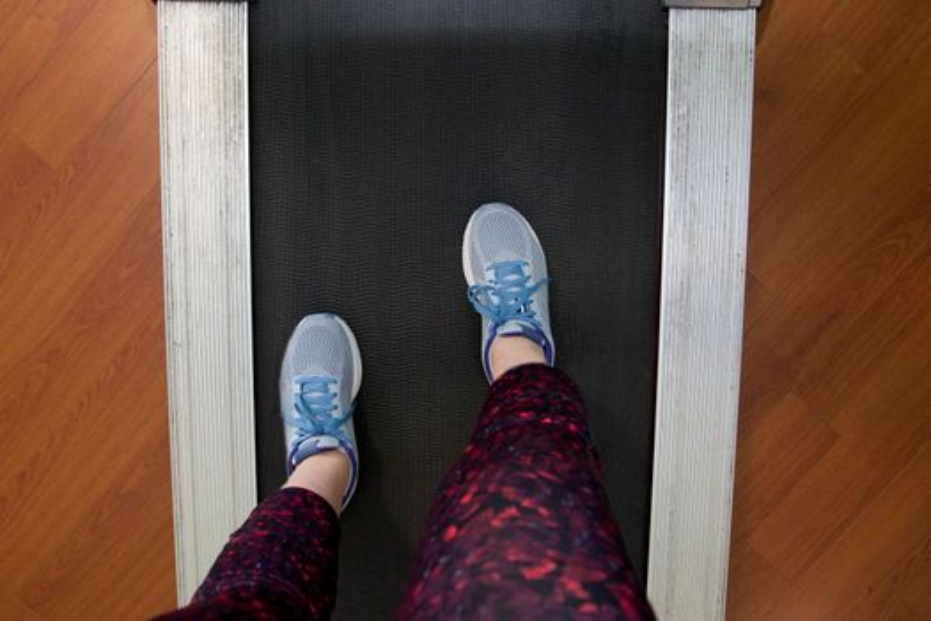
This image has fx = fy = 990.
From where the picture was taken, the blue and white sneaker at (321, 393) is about 1.30 meters away.
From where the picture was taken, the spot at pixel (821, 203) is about 1.34 meters away.
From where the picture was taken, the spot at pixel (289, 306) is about 1.32 meters away.
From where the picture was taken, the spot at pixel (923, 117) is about 1.33 meters away.
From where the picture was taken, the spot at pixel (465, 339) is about 1.32 meters away.
